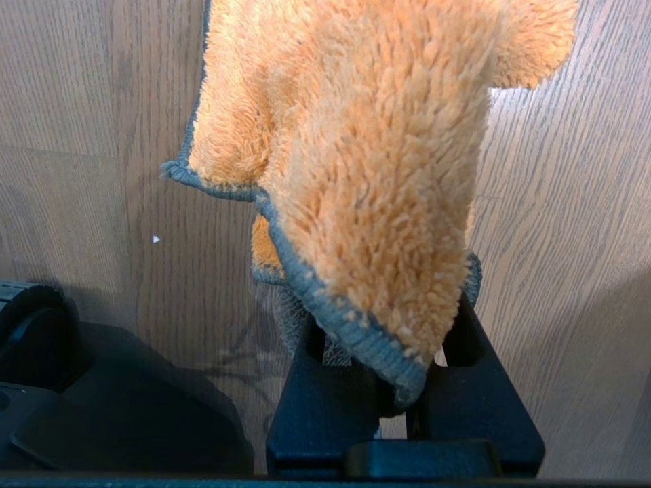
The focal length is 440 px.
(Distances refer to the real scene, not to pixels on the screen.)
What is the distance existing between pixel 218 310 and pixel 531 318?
0.358m

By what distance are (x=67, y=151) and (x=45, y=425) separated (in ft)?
0.835

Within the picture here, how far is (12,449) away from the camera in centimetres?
29.1

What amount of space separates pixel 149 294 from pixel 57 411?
0.586 feet

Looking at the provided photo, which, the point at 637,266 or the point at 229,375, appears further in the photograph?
the point at 229,375

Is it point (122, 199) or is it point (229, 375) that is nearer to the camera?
point (122, 199)

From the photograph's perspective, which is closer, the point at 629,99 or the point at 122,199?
the point at 629,99

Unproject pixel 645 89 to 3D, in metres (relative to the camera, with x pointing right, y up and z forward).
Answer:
(0.291, 0.140, 0.378)

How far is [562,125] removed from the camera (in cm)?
39.9

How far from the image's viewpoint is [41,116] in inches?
16.44

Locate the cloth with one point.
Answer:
[356, 176]

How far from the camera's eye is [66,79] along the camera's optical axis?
0.402 m

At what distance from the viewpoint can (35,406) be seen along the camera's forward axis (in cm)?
32.2

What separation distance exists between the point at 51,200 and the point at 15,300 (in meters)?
0.105

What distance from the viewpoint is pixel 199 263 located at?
47.4 cm

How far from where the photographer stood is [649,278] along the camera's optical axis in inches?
18.00

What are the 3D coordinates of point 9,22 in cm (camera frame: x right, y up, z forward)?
(-27.6, 19.3, 38.5)

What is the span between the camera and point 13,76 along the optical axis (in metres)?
0.404
